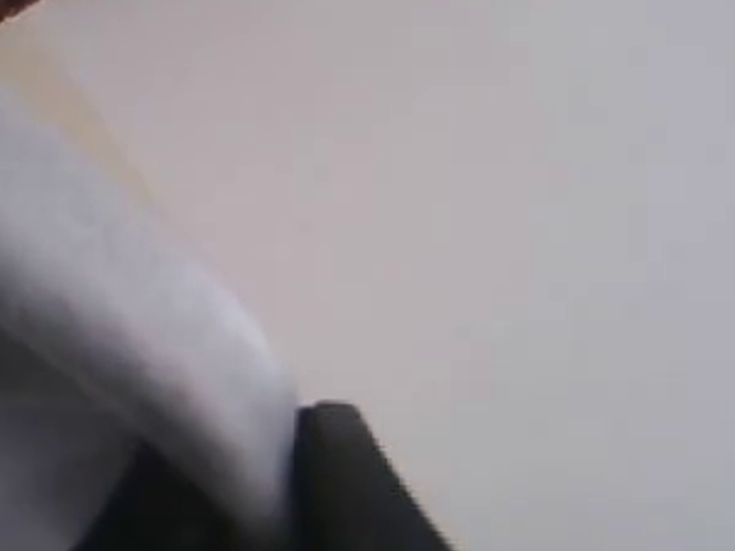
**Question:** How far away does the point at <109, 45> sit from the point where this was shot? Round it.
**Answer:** around 73 cm

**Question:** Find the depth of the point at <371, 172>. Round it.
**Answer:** around 72 cm

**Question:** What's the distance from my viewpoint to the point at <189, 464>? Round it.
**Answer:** around 10 cm

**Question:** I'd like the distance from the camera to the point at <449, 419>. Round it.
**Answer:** around 79 cm

